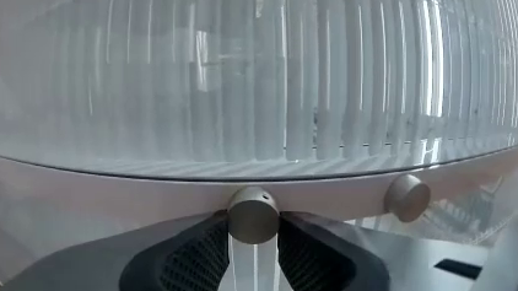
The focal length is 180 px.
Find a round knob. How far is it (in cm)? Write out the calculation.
Location: (252, 215)
Edge pixels: (228, 216), (279, 216)
Span in the image = 279 - 228 = 51 px
True span ~ 3.1 cm
Depth = focal length * true span / span in the image = 180 * 3.1 / 51 = 10.9 cm
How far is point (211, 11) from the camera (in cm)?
11.9
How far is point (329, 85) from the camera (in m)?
0.13
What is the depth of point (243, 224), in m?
0.11
